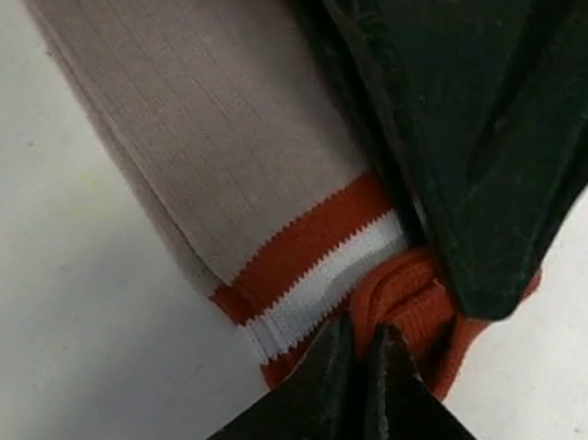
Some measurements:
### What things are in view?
A striped knit item that looks like a sock, dark gripper fingers, and a pale surface.

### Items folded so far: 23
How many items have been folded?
23 items have been folded so far.

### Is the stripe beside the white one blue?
No, it's rust red.

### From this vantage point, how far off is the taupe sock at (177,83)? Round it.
0.16 m

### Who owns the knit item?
I can't tell who owns it from the photo.

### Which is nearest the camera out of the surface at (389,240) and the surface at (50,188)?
the surface at (50,188)

